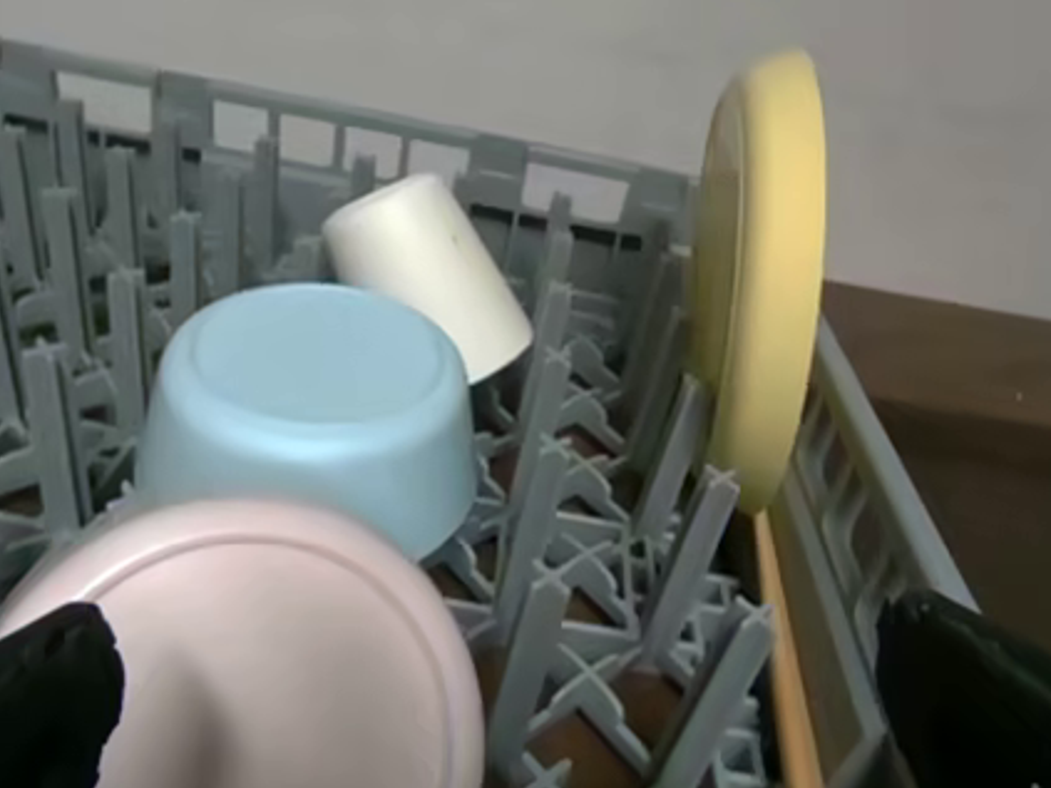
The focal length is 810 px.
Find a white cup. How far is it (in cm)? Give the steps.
Pixel: (408, 247)
Endpoints: (370, 193), (484, 380)
Size in pixels = sqrt((484 - 370)^2 + (380 - 193)^2) = 219 px
Actual size ≈ 9.2 cm
Distance from the camera = focal length * actual size / size in pixels = 810 * 9.2 / 219 = 34.0 cm
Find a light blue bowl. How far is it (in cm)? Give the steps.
Pixel: (314, 394)
Endpoints: (158, 377), (470, 441)
Size in pixels = sqrt((470 - 158)^2 + (441 - 377)^2) = 318 px
Actual size ≈ 9.9 cm
Distance from the camera = focal length * actual size / size in pixels = 810 * 9.9 / 318 = 25.2 cm
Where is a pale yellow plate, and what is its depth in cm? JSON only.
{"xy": [761, 207], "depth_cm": 25.1}
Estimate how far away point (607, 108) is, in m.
0.562
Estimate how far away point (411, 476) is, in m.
0.247
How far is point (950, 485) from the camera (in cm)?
42.3
